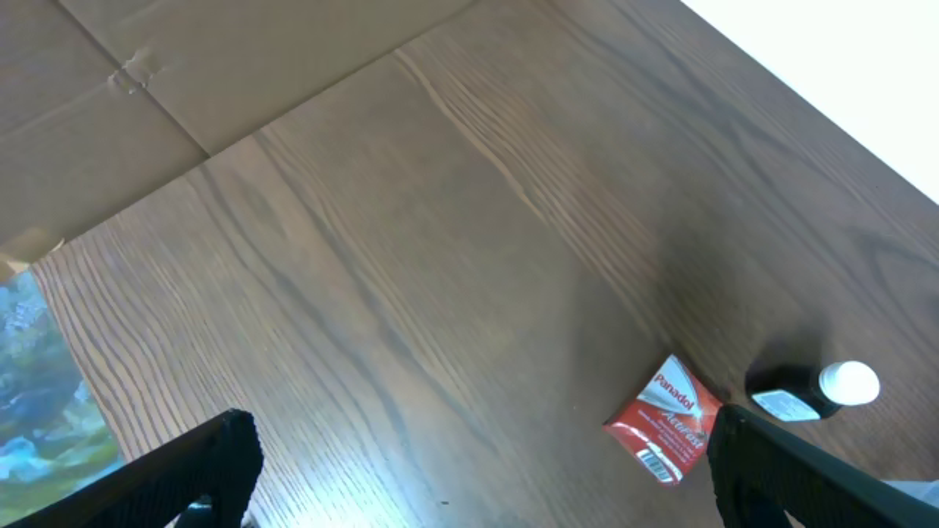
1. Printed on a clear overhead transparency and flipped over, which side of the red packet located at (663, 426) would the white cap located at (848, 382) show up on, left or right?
Left
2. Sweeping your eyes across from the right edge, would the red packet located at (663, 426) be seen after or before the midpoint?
Before
